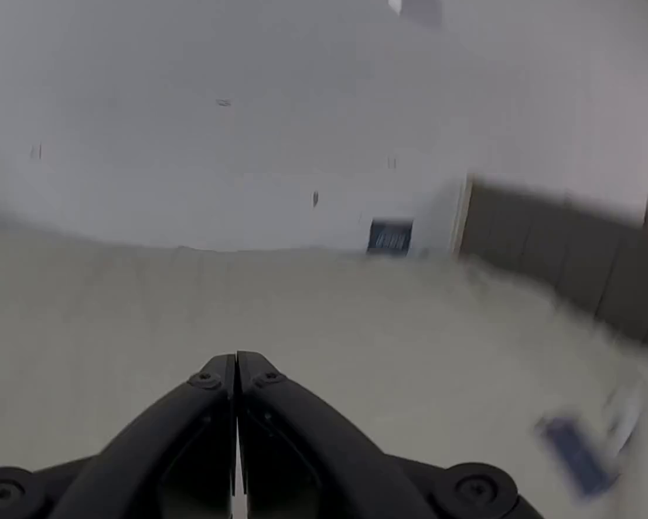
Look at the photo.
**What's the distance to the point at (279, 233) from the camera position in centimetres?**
It's 114.1 centimetres away.

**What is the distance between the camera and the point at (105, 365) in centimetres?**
Roughly 41.2 centimetres from the viewpoint.

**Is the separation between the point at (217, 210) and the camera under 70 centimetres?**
No

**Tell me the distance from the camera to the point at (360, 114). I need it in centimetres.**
Close to 109.9 centimetres.

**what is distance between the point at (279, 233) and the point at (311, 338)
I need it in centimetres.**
That's roughly 59.6 centimetres.

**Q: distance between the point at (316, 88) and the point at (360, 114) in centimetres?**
It's about 18.5 centimetres.

